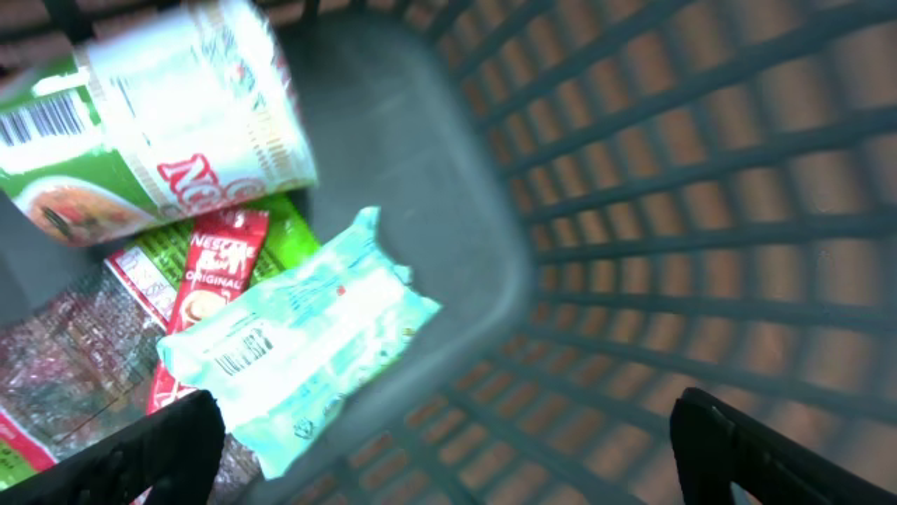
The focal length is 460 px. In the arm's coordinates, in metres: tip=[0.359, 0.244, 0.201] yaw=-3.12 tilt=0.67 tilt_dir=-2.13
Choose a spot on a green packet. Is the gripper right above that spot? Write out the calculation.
Green packet: pixel (147, 264)
Going straight down, the gripper lands at: (331, 344)
Error right in the picture: about -0.085 m
Error up in the picture: about 0.039 m
Picture right, in the arm's axes = (cos(yaw), sin(yaw)) = (cos(-3.12), sin(-3.12)) = (-1.000, -0.022)
Picture up, in the arm's axes = (-sin(yaw), cos(yaw)) = (0.022, -1.000)
Move = error right * picture right + error up * picture up = -0.085 * (-1.000, -0.022) + 0.039 * (0.022, -1.000) = (0.086, -0.037) m
Goal = tip + move = (0.359, 0.244) + (0.086, -0.037) = (0.445, 0.207) m
Length of the move = sqrt(0.086^2 + (-0.037)^2) = 0.094 m
Lined up (within 0.02 m)? 0.094 >= 0.02, so no
